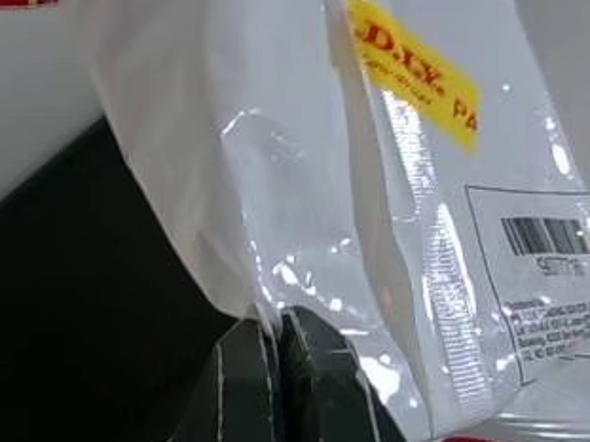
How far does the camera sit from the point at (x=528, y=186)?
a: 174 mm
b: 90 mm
a
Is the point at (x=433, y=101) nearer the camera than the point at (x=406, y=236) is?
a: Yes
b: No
b
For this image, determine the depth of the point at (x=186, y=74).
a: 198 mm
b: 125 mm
b
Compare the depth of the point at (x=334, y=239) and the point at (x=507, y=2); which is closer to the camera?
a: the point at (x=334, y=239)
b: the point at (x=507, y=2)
a
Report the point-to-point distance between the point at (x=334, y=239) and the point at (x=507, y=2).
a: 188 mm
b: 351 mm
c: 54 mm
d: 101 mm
d
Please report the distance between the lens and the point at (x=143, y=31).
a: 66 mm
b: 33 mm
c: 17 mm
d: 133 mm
d
